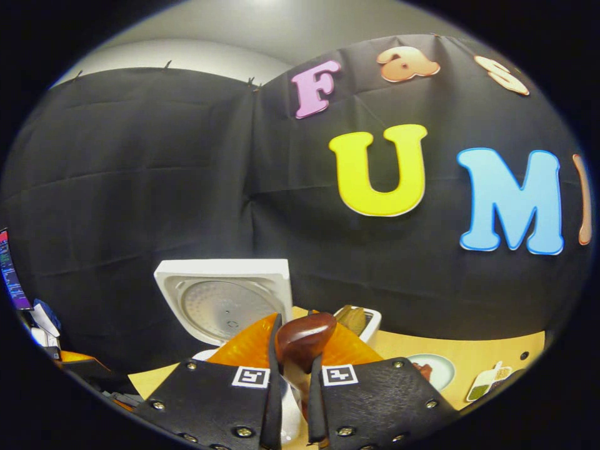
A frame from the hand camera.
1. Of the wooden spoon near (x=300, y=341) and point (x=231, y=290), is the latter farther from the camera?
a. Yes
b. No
a
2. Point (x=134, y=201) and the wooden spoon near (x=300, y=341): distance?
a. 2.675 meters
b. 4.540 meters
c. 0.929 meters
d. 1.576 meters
c
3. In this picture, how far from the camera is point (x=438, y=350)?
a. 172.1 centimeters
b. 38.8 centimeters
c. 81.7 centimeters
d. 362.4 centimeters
b
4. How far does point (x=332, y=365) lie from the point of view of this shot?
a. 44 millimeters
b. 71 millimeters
b
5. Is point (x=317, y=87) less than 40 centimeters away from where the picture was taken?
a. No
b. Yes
a
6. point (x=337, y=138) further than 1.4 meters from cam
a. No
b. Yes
a
